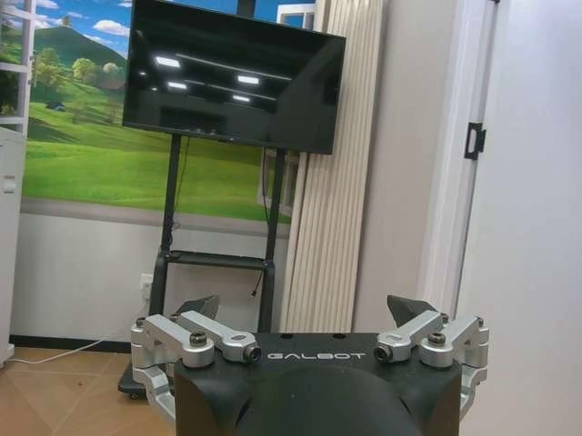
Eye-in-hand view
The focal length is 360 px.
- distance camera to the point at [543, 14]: 1.22 metres
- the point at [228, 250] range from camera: 1.90 metres
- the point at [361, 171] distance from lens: 1.82 metres
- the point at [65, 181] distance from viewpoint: 1.76 metres
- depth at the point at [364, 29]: 1.78 metres
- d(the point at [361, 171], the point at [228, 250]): 0.81 metres
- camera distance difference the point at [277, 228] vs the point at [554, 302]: 0.61 metres
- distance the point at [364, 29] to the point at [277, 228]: 1.11 metres
